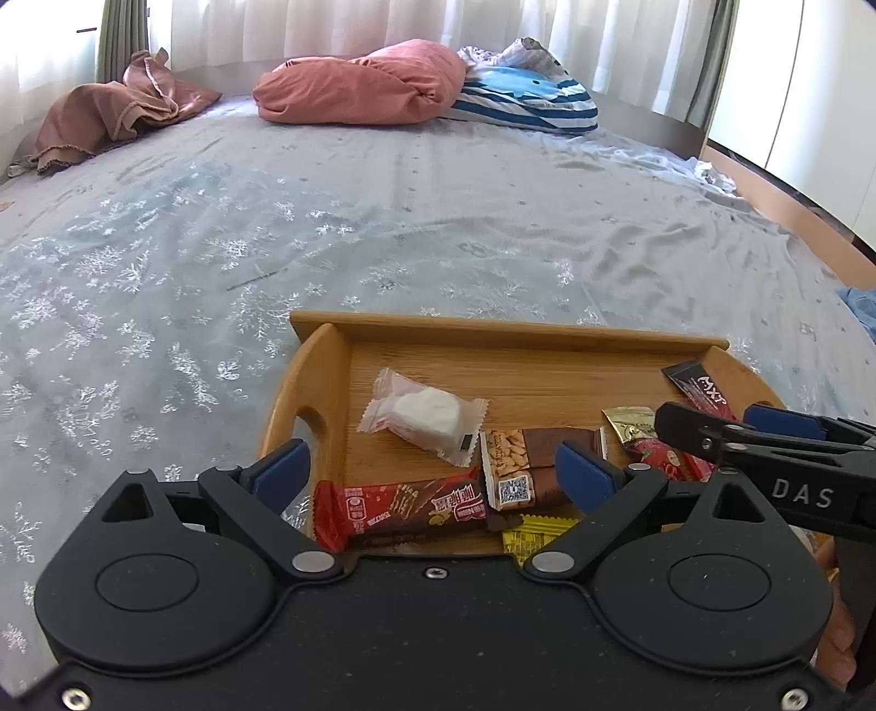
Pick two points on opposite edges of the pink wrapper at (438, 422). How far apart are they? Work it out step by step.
Actual size ≈ 6.2 cm
Endpoints: (370, 399), (477, 436)
Size in pixels = sqrt((477 - 370)^2 + (436 - 399)^2) = 113 px
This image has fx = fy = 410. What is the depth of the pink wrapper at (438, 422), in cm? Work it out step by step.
Depth = focal length * actual size / size in pixels = 410 * 6.2 / 113 = 22.5 cm
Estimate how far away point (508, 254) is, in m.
0.40
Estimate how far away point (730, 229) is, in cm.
67.2
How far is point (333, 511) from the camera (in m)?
0.17
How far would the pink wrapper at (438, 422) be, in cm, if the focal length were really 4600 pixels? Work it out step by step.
Depth = focal length * actual size / size in pixels = 4600 * 6.2 / 113 = 252.4 cm
